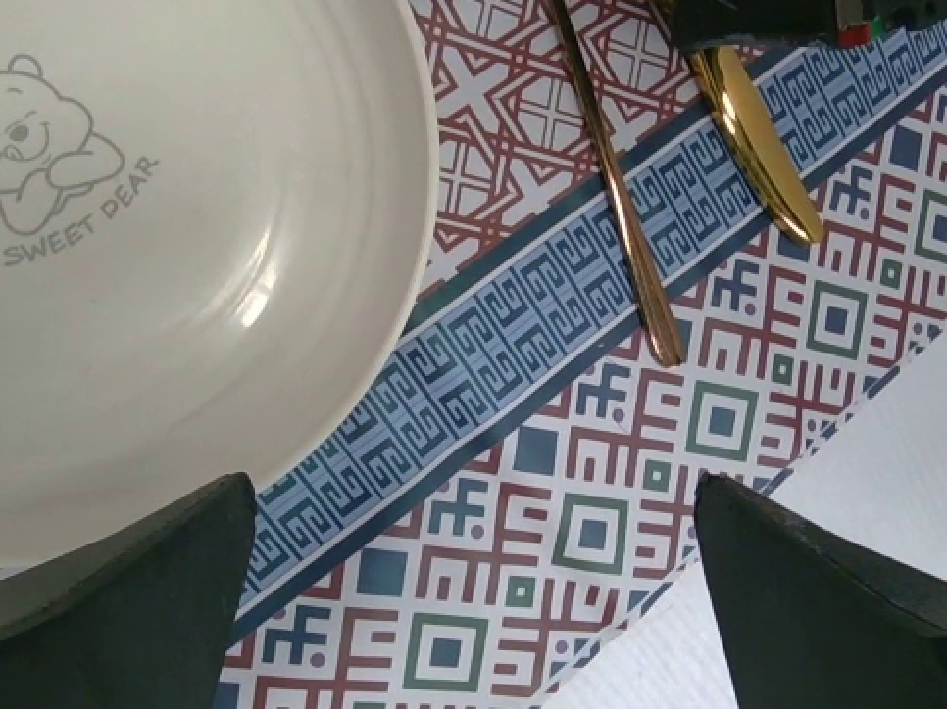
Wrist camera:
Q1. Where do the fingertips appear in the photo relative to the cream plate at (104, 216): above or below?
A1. Below

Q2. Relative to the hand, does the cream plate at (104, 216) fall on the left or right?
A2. Left

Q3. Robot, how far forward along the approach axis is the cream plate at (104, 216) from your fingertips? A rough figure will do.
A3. 0.08 meters

